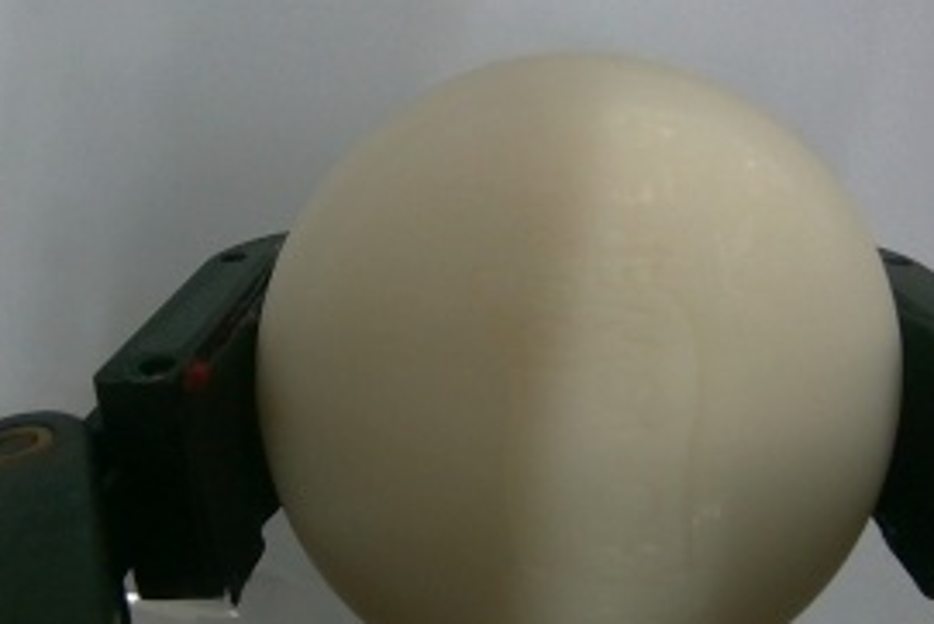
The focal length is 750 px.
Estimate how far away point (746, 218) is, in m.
0.07
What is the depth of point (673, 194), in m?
0.07
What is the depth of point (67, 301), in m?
0.13
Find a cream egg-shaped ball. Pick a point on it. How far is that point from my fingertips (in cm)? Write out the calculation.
Where the fingertips would meet: at (550, 312), depth ≈ 11.4 cm
Cream egg-shaped ball: at (580, 353), depth ≈ 6.7 cm
Forward = object depth - fingertip depth = 6.7 - 11.4 = -4.7 cm
Right of the fingertips ≈ -0.1 cm
Down from the fingertips ≈ 0.1 cm
Total distance = √(forward² + right² + down²) = √((-4.7)² + (-0.1)² + 0.1²) = 4.7 cm
